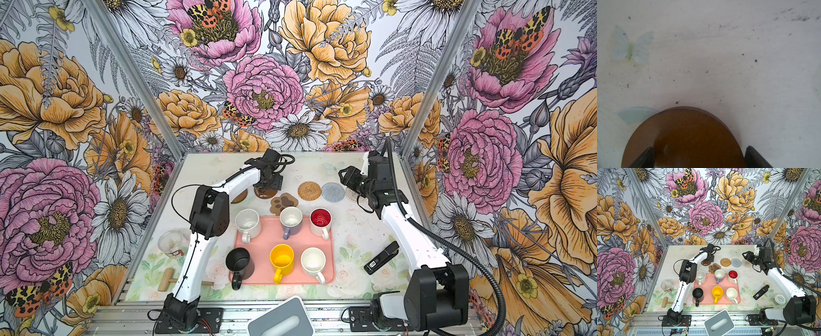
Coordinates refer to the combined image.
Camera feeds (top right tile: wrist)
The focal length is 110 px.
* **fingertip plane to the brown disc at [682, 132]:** 0.8 cm
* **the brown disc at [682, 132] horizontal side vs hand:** left
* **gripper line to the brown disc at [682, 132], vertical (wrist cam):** up by 1.7 cm
